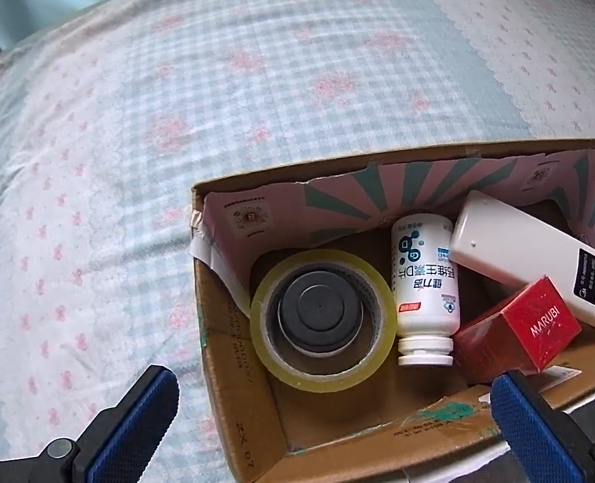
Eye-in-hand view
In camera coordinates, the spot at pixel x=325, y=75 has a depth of 13.2 in.
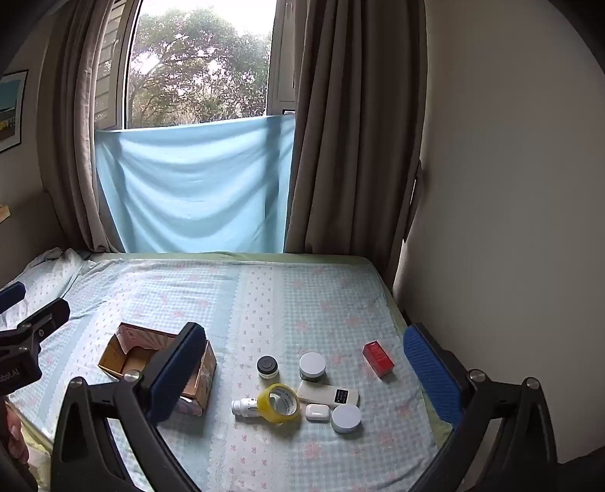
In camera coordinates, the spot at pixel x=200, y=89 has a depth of 36.2 in.
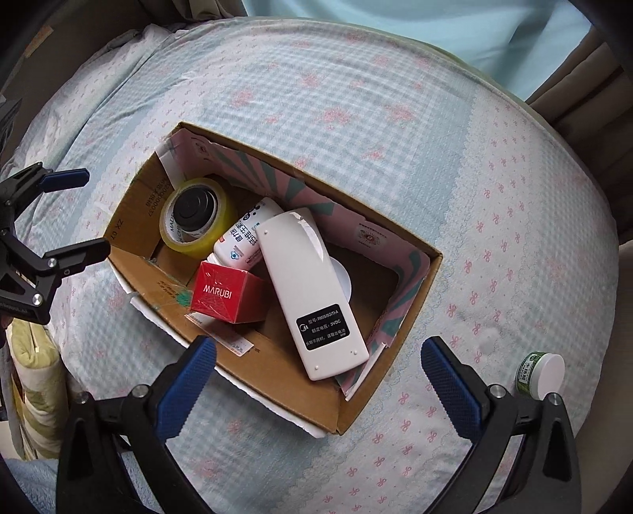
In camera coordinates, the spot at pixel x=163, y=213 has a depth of 9.8 in.
